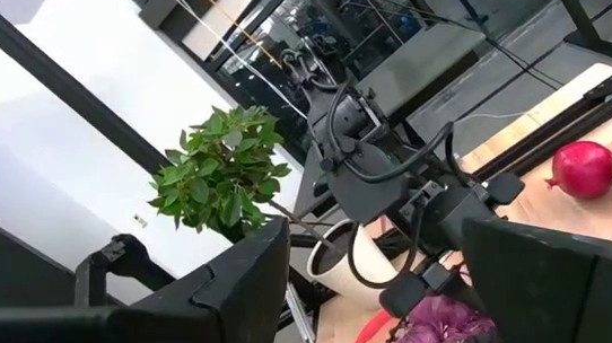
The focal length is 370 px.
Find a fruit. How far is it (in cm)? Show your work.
Position in the image: (583, 161)
Opposite edges: (574, 196), (592, 142)
Size in pixels = √((592 − 574)² + (196 − 142)²) = 57 px
True size ≈ 8.1 cm
Depth = focal length × true size / size in pixels = 370 × 8.1 / 57 = 52.6 cm
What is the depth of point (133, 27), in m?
3.424
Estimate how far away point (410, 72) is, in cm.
120.3
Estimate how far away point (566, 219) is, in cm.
53.3
